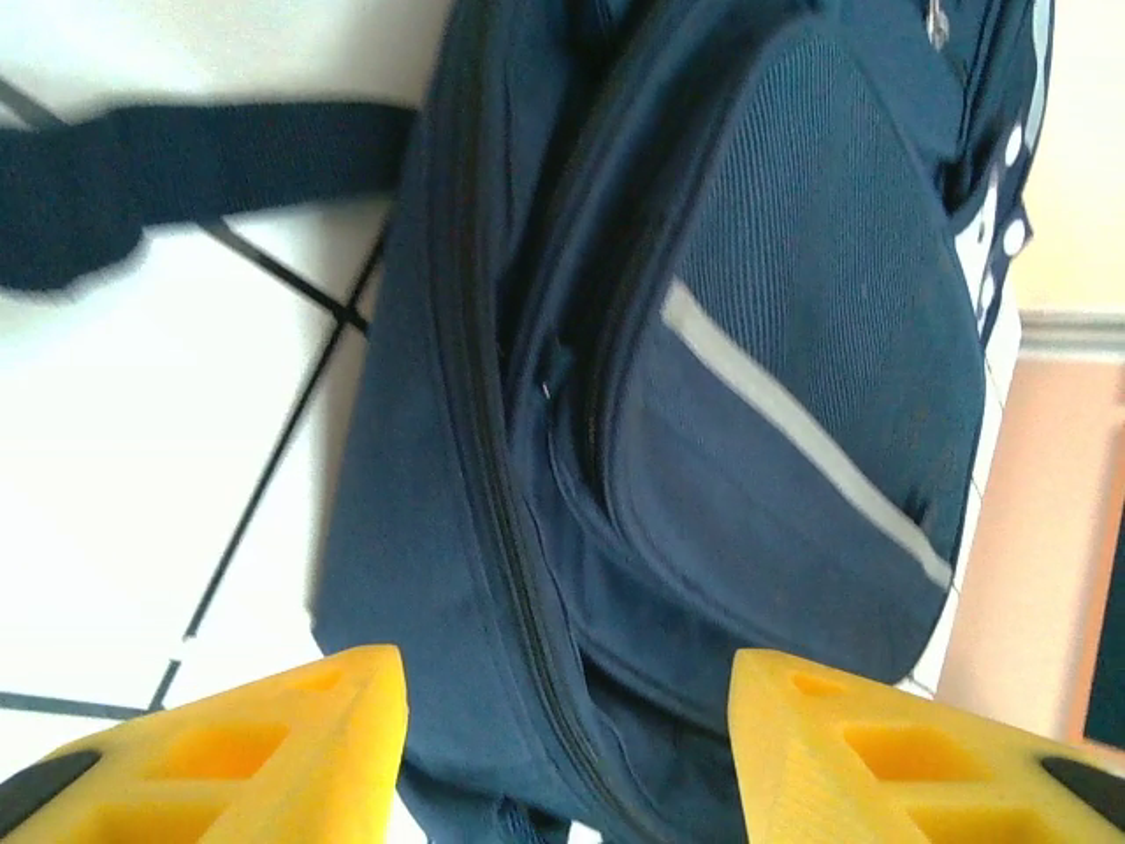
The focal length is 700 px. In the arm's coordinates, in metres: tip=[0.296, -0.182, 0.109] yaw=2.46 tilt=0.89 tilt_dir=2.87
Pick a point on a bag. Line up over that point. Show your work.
Bag: at (670, 405)
Spot straight below the gripper: (244, 533)
Offset right in the picture ≈ 0.073 m
Offset up in the picture ≈ 0.029 m
Picture right, in the arm's axes = (cos(yaw), sin(yaw)) = (cos(2.46), sin(2.46)) = (-0.777, 0.630)
Picture up, in the arm's axes = (-sin(yaw), cos(yaw)) = (-0.630, -0.777)
Move = offset right × picture right + offset up × picture up = 0.073 × (-0.777, 0.630) + 0.029 × (-0.630, -0.777) = (-0.075, 0.023) m
Target = tip + move = (0.296, -0.182) + (-0.075, 0.023) = (0.221, -0.159) m
Distance to move = √((-0.075)² + 0.023²) = 0.078 m
Lined up already (within 0.02 m)? 0.078 ≥ 0.02, so no
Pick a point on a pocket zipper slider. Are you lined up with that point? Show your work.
Pocket zipper slider: at (939, 27)
Spot straight below the gripper: (244, 533)
Offset right in the picture ≈ 0.224 m
Offset up in the picture ≈ 0.153 m
Picture right, in the arm's axes = (cos(yaw), sin(yaw)) = (cos(2.46), sin(2.46)) = (-0.777, 0.630)
Picture up, in the arm's axes = (-sin(yaw), cos(yaw)) = (-0.630, -0.777)
Move = offset right × picture right + offset up × picture up = 0.224 × (-0.777, 0.630) + 0.153 × (-0.630, -0.777) = (-0.270, 0.022) m
Target = tip + move = (0.296, -0.182) + (-0.270, 0.022) = (0.026, -0.160) m
Distance to move = √((-0.270)² + 0.022²) = 0.271 m
Lined up (within 0.02 m)? 0.271 ≥ 0.02, so no
